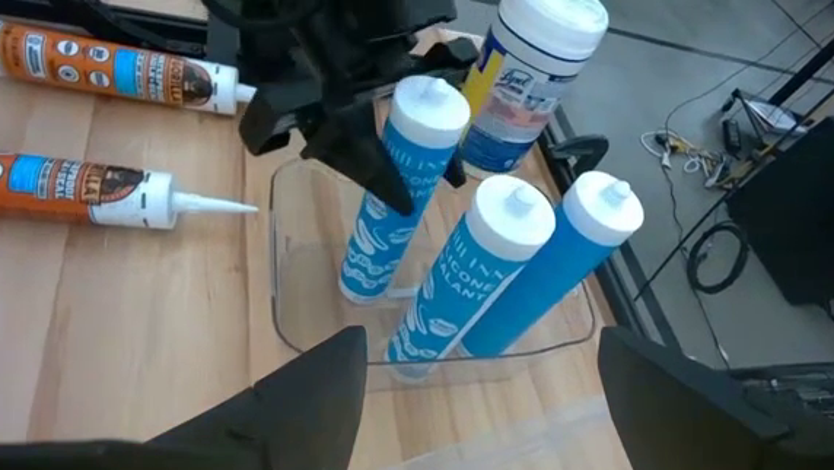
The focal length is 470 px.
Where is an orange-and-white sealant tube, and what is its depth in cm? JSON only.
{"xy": [29, 53], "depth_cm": 42.4}
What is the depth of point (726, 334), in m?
1.81
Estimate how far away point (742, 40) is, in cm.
365.2
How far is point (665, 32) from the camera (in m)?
3.26
